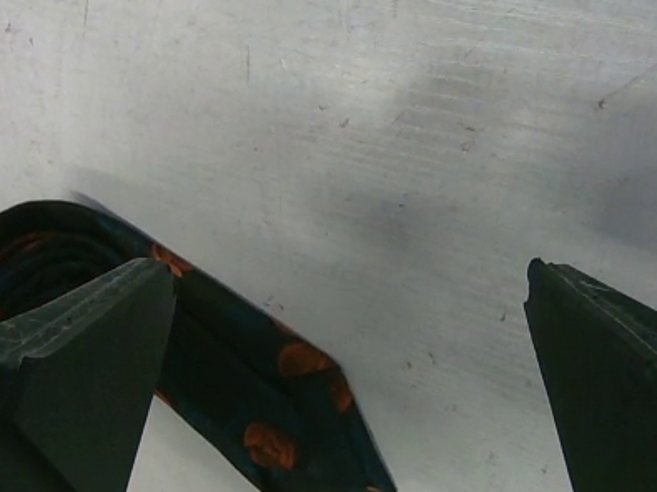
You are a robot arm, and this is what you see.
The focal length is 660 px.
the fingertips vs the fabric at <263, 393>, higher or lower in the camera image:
higher
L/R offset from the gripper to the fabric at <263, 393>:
28 millimetres to the left
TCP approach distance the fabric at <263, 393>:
6 millimetres
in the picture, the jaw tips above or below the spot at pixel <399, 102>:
below
